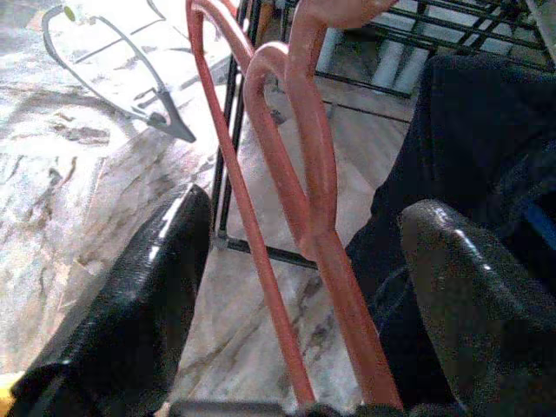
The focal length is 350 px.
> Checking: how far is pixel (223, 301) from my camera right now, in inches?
~31.5 inches
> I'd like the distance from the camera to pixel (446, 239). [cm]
~7.6 centimeters
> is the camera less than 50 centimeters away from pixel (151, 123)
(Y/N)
N
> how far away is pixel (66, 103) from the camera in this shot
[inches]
~41.6 inches
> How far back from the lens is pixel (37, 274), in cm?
~77.4 centimeters
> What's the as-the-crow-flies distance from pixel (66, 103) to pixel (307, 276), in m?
~0.881 meters
